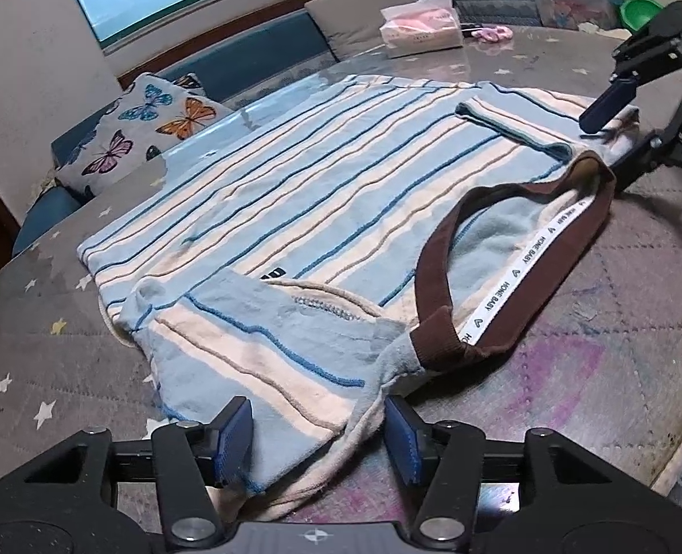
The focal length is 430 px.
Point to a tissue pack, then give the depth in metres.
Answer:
(420, 30), 0.573 metres

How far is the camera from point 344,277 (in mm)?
233

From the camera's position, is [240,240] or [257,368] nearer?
[257,368]

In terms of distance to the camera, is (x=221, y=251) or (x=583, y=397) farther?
(x=221, y=251)

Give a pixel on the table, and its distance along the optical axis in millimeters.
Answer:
(0, 359), 316 millimeters

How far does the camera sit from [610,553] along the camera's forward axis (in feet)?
0.149

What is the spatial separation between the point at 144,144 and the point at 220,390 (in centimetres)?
149.6

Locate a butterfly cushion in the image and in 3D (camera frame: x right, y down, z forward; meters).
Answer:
(143, 130), at (-0.733, -0.565, 1.424)

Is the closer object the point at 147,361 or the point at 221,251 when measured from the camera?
the point at 147,361

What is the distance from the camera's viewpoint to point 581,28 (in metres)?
1.382

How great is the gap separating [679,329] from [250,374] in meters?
0.199

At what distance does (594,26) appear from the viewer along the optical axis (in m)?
1.359

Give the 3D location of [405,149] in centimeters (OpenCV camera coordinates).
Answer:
(5.3, -10.5, 34.0)

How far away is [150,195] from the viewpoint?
47.5 cm

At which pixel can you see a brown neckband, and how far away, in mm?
(515,267), 202 mm

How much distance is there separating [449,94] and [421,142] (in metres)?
0.111

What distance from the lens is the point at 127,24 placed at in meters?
2.064

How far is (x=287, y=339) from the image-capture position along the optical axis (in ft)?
0.653

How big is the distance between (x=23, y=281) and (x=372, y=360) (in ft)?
1.646

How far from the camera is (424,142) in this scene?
336 millimetres

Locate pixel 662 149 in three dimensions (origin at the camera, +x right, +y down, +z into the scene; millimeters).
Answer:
(180, -74, 181)
